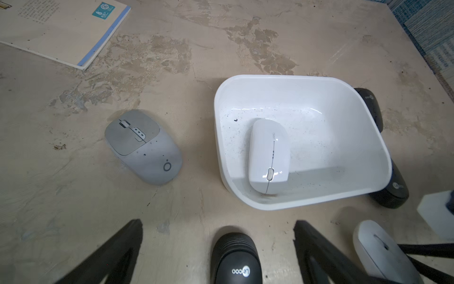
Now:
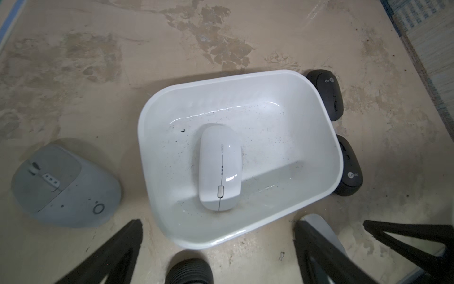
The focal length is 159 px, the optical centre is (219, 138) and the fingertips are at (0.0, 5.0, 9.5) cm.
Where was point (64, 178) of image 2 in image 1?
[148, 134]
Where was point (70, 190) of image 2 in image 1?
[151, 143]
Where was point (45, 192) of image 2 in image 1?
[133, 141]
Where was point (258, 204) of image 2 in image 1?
[302, 193]
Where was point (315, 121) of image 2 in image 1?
[359, 127]
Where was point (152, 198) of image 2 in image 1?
[222, 163]
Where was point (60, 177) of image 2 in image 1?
[145, 132]
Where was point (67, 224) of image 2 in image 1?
[143, 172]
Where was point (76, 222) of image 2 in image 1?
[150, 173]
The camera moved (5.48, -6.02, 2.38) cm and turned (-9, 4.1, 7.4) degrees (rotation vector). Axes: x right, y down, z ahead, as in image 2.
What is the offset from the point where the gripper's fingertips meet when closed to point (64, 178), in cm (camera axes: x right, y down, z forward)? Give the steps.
Match in image 1: (148, 134)
Lens distortion: small
With the camera's turn undone = (148, 134) rotated by (9, -4.1, -7.4) degrees = (131, 119)
Disparity in x = 131 - 64 = 67 px
Pixels from centre = 131 - 219 = -88 px
Depth = (focal length · move right - pixels from centre · move ahead) / disparity = (159 · 5.48 - (-88) · 2.38) / 67 = (871.32 - (-209.44)) / 67 = 1080.76 / 67 = 16.1 cm
Right of the camera ≈ -15.7 cm
Down from the camera ≈ 3.9 cm
From the fingertips = (right, down, depth) - fingertips = (-15.7, 3.9, 16.1) - (0.0, 5.0, 9.5) = (-15.7, -1.1, 6.6) cm
Is that point where the fingertips would close? no
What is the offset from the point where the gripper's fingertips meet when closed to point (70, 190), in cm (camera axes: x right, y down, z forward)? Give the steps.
Match in image 1: (151, 143)
Lens distortion: small
With the camera's turn undone = (151, 143) rotated by (9, -4.1, -7.4) degrees = (136, 128)
Disparity in x = 136 - 70 = 66 px
Pixels from centre = 136 - 219 = -83 px
Depth = (focal length · move right - pixels from centre · move ahead) / disparity = (159 · 5.48 - (-83) · 2.38) / 66 = (871.32 - (-197.54)) / 66 = 1068.86 / 66 = 16.2 cm
Right of the camera ≈ -15.3 cm
Down from the camera ≈ 5.0 cm
From the fingertips = (right, down, depth) - fingertips = (-15.3, 5.0, 16.2) - (0.0, 5.0, 9.5) = (-15.3, 0.0, 6.7) cm
Is that point where the fingertips would close? no
